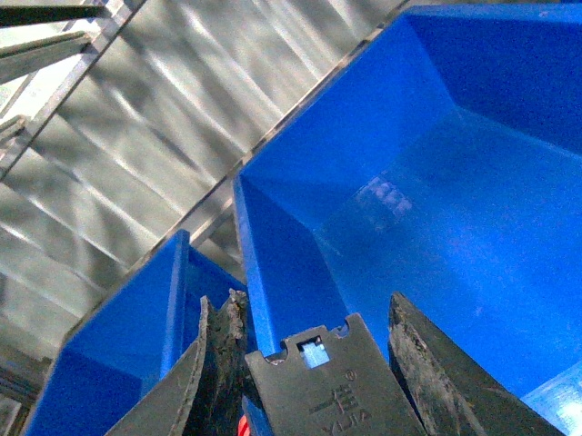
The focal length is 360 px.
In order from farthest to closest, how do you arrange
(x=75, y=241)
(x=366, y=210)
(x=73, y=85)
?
(x=75, y=241), (x=73, y=85), (x=366, y=210)

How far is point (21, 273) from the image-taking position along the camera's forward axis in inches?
43.30

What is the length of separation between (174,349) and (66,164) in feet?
2.79

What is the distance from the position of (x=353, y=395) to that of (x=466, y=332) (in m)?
0.32

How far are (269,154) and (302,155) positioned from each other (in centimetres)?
4.9

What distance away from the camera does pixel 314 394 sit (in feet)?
0.25

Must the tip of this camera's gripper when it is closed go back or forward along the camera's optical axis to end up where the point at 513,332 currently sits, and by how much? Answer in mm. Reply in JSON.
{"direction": "forward", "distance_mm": 222}

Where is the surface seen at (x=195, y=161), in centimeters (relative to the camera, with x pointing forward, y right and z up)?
(105.1, -27.9, 17.6)

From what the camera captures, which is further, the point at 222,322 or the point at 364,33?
the point at 364,33

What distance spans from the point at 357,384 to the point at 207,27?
1.00m

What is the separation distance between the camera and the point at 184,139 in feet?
3.35

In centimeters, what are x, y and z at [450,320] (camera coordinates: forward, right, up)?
(36.7, 16.2, -10.0)

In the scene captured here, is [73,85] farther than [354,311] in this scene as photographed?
Yes

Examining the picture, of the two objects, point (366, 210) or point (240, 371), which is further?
point (366, 210)

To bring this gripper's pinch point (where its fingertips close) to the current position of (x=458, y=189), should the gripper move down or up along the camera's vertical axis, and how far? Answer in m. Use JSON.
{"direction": "up", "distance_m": 0.063}

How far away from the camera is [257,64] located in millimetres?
955

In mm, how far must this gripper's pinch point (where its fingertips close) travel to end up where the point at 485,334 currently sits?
306

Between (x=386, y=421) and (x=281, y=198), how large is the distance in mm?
496

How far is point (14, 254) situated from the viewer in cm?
107.2

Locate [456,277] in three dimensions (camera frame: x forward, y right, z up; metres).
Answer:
(0.388, 0.178, -0.060)

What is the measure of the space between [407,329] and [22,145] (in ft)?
3.62

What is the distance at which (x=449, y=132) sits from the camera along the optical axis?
51.5cm

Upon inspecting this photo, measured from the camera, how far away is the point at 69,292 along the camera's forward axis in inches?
45.35

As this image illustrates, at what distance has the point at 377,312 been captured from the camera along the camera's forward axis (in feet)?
1.41

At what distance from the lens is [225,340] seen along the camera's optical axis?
0.08 m

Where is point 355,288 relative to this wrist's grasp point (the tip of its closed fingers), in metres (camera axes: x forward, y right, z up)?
(0.374, 0.076, -0.065)

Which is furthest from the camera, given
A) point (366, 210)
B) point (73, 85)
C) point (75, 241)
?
point (75, 241)
